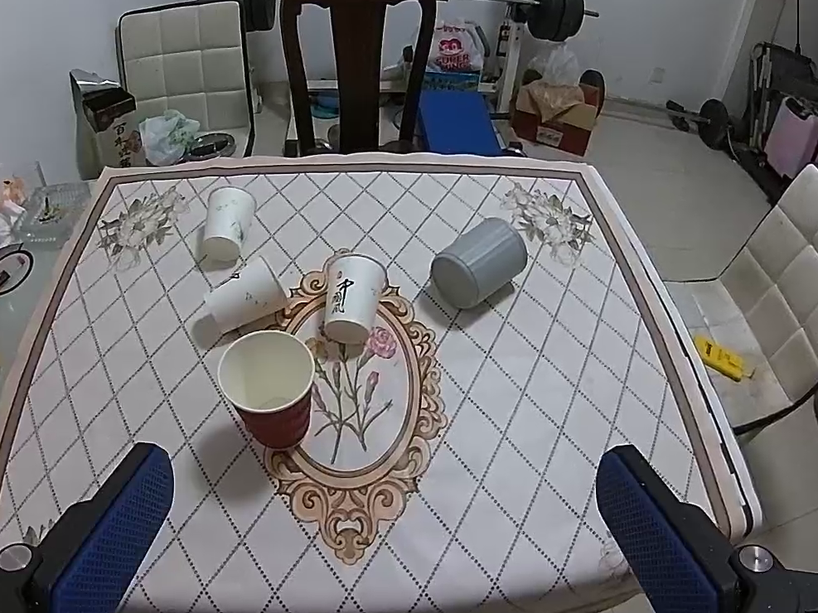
Input: 9 centimeters of clearance, enough for the printed white cup near (x=352, y=296)?
1. Yes
2. No
Output: 1
Input: How much does the grey ribbed cup near (x=479, y=263) measure along its longest side?
1. 37.6 centimeters
2. 18.3 centimeters
3. 12.7 centimeters
4. 26.2 centimeters
Output: 3
Input: How wide should I open the fingers to get around the grey ribbed cup near (x=479, y=263)?
1. 15.7 centimeters
2. 8.2 centimeters
3. 4.3 centimeters
Output: 2
Input: What is the longest measurement of the printed white cup near (x=352, y=296)?
1. 10.5 centimeters
2. 20.3 centimeters
Output: 1
Input: When you look at this picture and think about how far things are from the camera, which would you say is nearer, the printed white cup near (x=352, y=296) or the red cup near (x=269, y=390)?
1. the red cup
2. the printed white cup
Output: 1
Input: Please report the distance between the lens and the white paper cup near (x=243, y=301).
1. 57.1 centimeters
2. 29.6 centimeters
3. 15.4 centimeters
Output: 1
Input: Ranking the grey ribbed cup near (x=479, y=263) and the oval medallion by distance from the camera, which comes out farther?
1. the oval medallion
2. the grey ribbed cup
Output: 2
